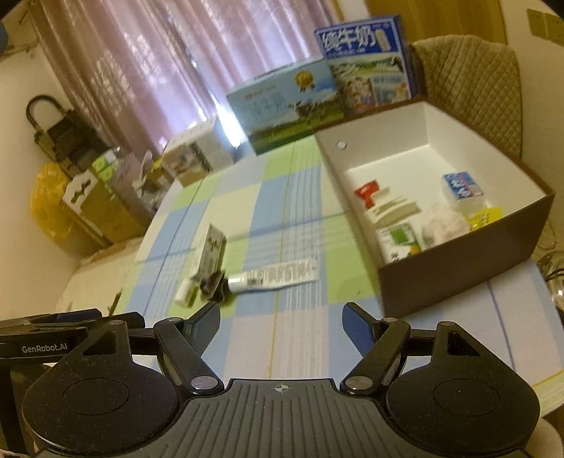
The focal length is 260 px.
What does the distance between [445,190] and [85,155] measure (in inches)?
84.84

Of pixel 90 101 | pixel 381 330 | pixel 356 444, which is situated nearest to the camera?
pixel 356 444

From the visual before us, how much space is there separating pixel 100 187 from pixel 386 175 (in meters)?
1.446

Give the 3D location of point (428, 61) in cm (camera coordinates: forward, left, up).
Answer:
(51.4, -41.0, 50.7)

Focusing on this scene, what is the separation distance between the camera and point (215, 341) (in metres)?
0.368

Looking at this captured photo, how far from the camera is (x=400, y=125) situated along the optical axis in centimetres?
44.9

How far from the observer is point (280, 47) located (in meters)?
1.212

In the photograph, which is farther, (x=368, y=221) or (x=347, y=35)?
(x=347, y=35)

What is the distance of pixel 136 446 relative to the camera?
0.108 ft

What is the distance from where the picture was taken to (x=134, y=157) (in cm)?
136.0

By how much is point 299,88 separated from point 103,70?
1607mm

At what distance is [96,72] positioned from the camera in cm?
119.7

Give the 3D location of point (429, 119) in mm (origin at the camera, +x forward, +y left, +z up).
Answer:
(423, -297, 249)

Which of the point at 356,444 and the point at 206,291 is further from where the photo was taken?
the point at 206,291

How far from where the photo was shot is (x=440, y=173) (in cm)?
41.6

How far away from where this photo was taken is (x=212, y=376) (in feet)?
0.197

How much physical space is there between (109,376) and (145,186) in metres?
1.385

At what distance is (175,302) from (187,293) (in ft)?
0.094

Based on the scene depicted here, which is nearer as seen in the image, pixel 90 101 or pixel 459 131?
pixel 459 131

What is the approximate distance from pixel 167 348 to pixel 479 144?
1.464ft

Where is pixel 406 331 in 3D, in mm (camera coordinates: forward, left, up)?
(81, -44, -30)

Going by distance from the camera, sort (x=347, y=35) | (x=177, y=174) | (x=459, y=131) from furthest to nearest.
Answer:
(x=177, y=174)
(x=347, y=35)
(x=459, y=131)

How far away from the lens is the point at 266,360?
0.320 m
